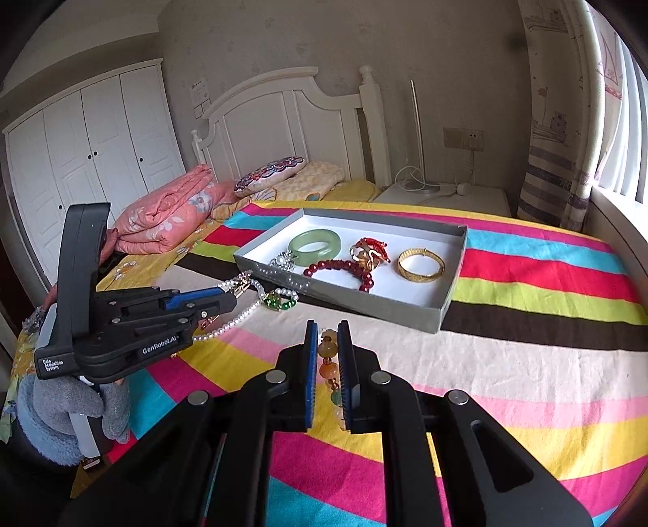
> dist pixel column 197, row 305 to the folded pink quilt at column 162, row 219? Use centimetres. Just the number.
105.9
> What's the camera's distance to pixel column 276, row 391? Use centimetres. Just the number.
7.0
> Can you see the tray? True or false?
true
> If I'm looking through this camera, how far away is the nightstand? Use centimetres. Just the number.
84.6
